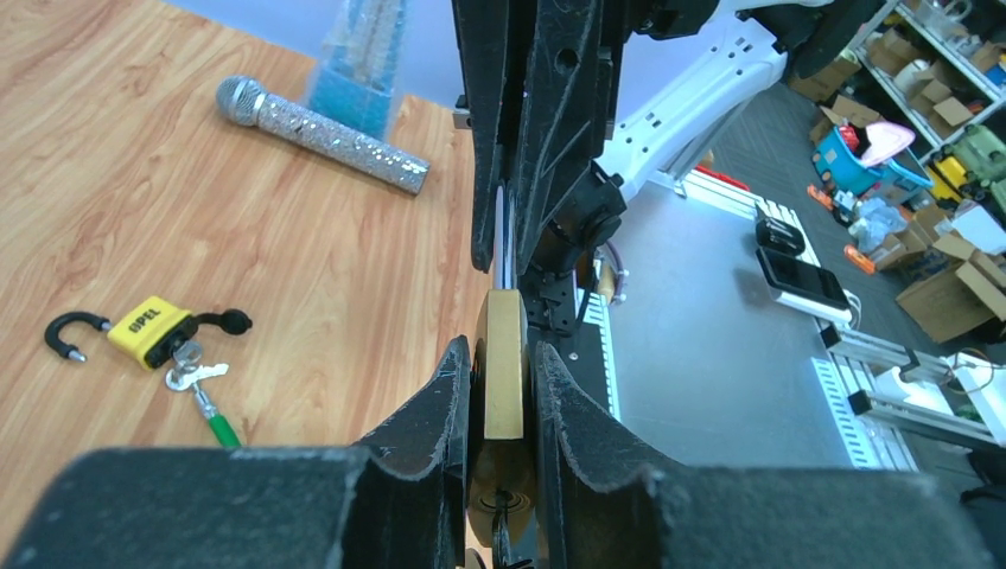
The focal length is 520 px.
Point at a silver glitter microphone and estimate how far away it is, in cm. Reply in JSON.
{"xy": [320, 125], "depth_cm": 55.3}
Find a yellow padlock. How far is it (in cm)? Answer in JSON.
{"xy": [148, 332], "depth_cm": 36.9}
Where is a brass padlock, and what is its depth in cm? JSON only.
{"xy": [503, 368], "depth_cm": 11.6}
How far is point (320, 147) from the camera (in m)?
0.562
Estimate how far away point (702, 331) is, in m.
0.664
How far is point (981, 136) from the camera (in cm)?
327.3
